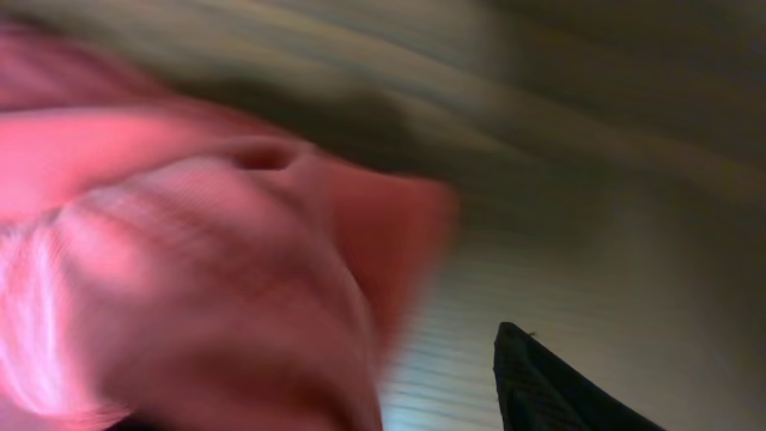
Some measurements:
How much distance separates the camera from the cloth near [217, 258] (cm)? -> Around 11.6 centimetres
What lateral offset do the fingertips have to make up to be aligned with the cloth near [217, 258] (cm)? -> Left by 4.8 centimetres
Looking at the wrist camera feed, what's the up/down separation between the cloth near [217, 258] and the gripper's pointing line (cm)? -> Up by 1.1 centimetres
